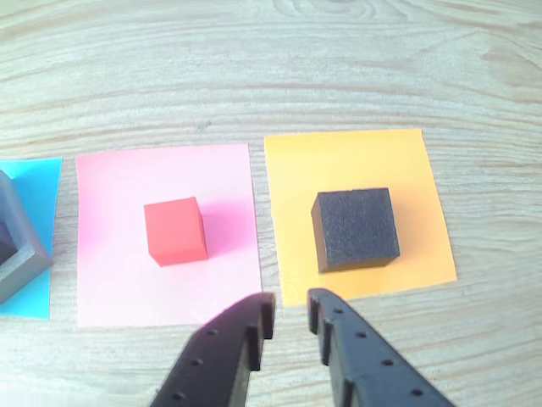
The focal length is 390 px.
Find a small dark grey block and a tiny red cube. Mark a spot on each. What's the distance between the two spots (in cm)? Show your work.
Small dark grey block: at (356, 230), depth ≈ 27.2 cm
Tiny red cube: at (174, 231), depth ≈ 26.6 cm
Offset in the image plane ≈ 12.9 cm
Depth offset = 27.2 − 26.6 = 0.6 cm
Distance = √(offset in the image plane² + depth offset²) = √(12.9² + 0.6²) = 12.9 cm
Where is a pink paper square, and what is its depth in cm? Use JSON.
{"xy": [110, 253], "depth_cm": 29.5}
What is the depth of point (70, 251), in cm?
29.6
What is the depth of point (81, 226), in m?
0.30
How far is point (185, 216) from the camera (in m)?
0.27
